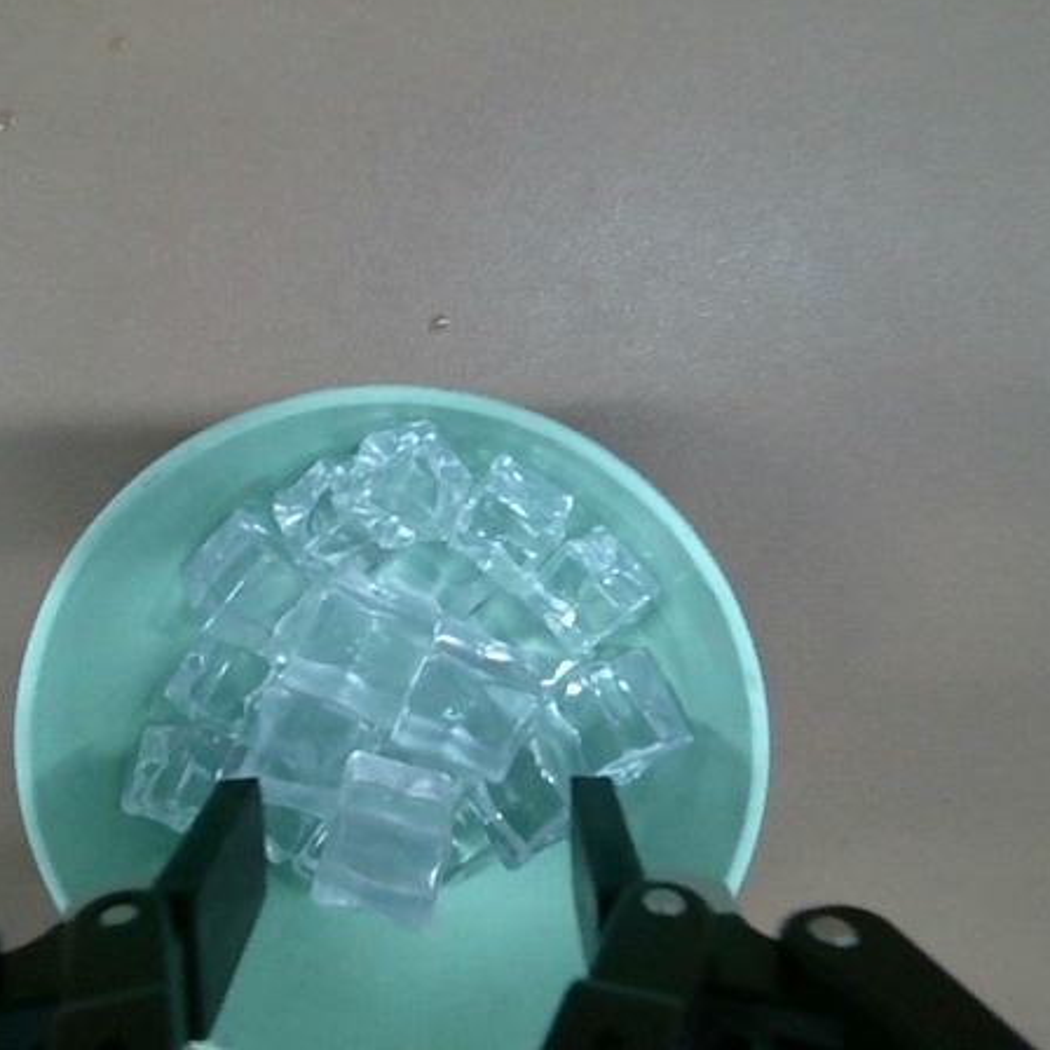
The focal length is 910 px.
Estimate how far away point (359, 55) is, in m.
0.197
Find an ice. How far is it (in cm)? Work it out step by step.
Location: (387, 844)
Edge pixels: (370, 909), (409, 764)
Apparent span = √((409 - 370)² + (909 - 764)²) = 150 px
Real span ≈ 3.0 cm
Distance = focal length · real span / apparent span = 910 · 3.0 / 150 = 18.2 cm
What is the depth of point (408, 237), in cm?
20.2
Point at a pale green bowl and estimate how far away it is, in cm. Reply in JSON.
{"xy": [331, 978], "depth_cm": 18.5}
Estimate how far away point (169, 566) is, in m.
0.182
